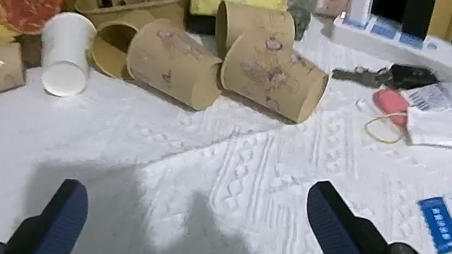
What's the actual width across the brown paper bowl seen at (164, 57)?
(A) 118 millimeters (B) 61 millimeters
B
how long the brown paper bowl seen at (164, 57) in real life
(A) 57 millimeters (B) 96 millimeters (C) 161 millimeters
B
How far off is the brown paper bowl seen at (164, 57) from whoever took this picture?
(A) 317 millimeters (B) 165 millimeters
A
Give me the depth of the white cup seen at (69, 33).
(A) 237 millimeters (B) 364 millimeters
B
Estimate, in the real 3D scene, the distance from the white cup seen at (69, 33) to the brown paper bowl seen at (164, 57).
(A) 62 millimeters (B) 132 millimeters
B
